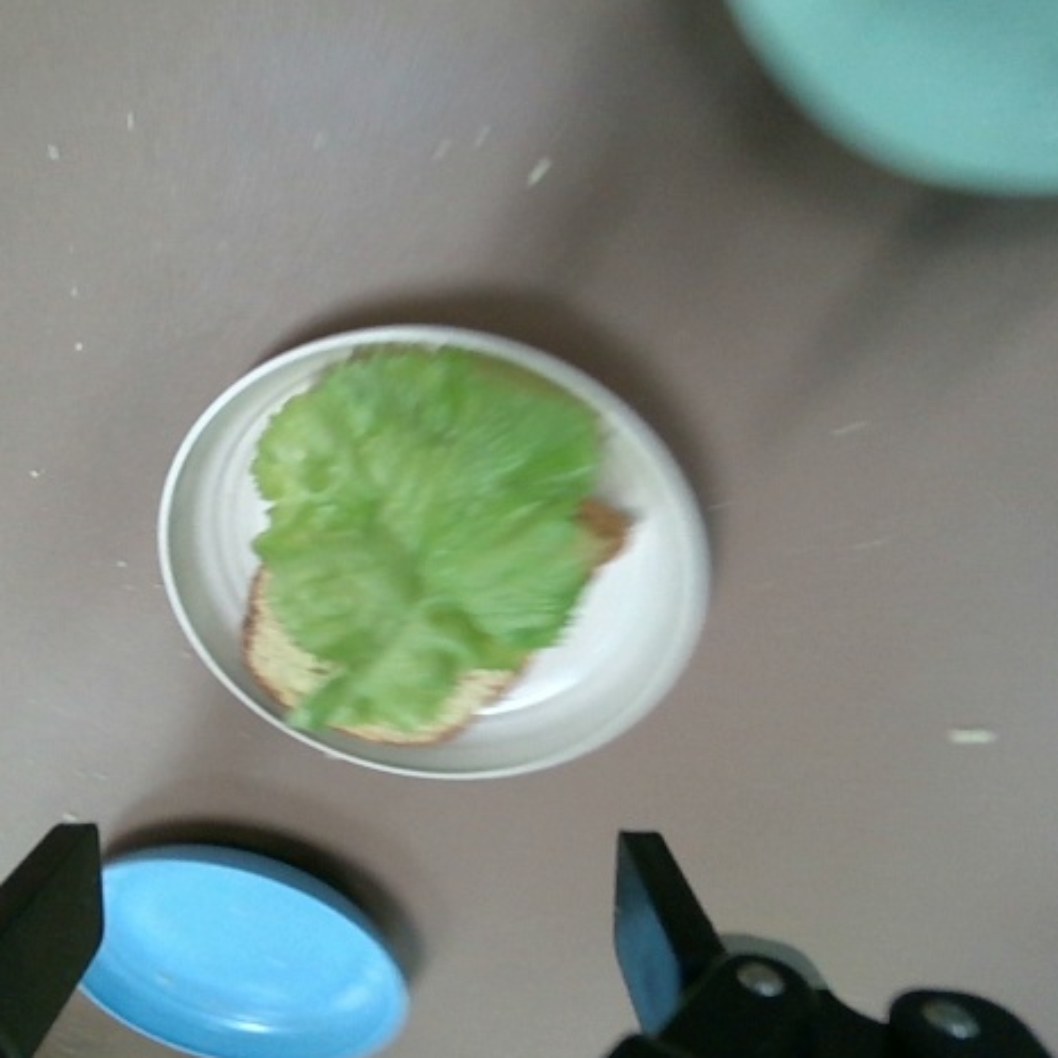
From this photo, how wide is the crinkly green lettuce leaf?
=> About 11.7 cm, judging by the image.
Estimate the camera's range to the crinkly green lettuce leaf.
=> Estimated at 29.9 cm.
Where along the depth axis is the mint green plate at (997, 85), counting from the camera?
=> About 22.8 cm.
